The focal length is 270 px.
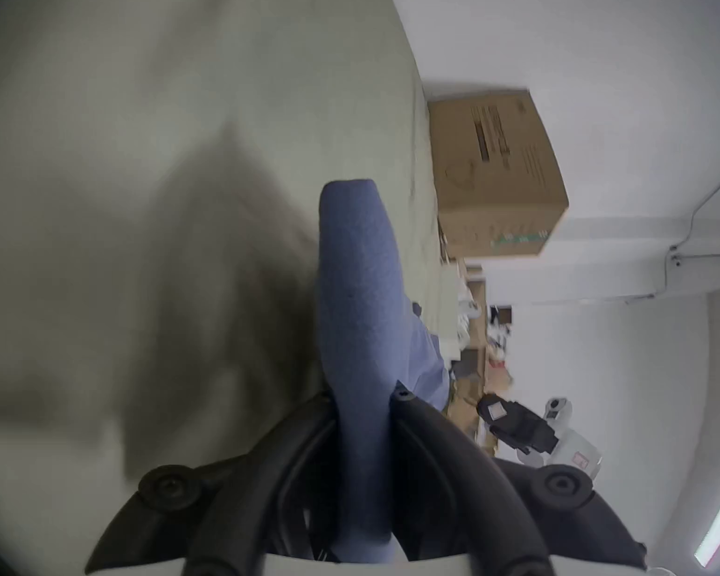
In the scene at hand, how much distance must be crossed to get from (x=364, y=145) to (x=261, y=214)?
7.94 inches

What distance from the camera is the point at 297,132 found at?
17.0cm

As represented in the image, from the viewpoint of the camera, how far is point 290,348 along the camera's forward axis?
16.2 cm

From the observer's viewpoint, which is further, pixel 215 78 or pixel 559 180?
pixel 559 180

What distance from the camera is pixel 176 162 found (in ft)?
0.294

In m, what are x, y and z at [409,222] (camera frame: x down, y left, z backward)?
(-0.122, -0.092, -0.477)

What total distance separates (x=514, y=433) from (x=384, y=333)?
32.9 cm

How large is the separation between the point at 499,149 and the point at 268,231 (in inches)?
42.81

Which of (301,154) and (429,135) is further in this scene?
(429,135)

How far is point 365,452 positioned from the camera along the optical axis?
78 millimetres

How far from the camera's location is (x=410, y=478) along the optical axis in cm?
6.9

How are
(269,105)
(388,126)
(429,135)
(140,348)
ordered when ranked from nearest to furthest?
(140,348), (269,105), (388,126), (429,135)

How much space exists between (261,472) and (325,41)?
33.6 cm

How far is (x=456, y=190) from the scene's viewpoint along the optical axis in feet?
3.012

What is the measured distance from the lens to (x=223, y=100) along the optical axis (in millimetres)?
107

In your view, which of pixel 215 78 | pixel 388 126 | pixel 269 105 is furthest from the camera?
pixel 388 126

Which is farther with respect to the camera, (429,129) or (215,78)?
(429,129)

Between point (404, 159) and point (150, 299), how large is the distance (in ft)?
1.628

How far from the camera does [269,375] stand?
0.470 ft

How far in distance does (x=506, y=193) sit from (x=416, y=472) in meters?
1.011

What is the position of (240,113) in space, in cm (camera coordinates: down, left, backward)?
(-9.8, 6.9, -11.9)

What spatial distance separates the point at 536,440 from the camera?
0.859ft

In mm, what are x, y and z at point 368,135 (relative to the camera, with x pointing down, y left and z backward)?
(-194, -10, -300)
